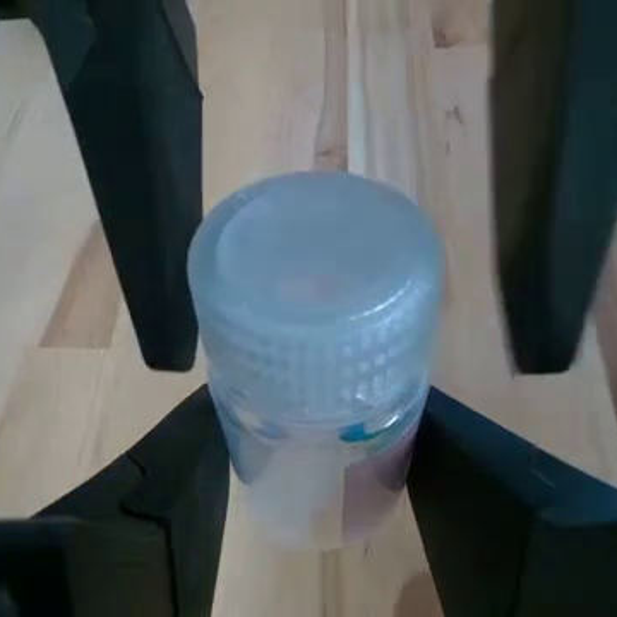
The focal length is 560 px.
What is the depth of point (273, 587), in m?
0.171
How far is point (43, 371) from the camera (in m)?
0.222
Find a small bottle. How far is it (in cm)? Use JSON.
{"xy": [316, 247], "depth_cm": 6.9}
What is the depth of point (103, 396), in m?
0.212
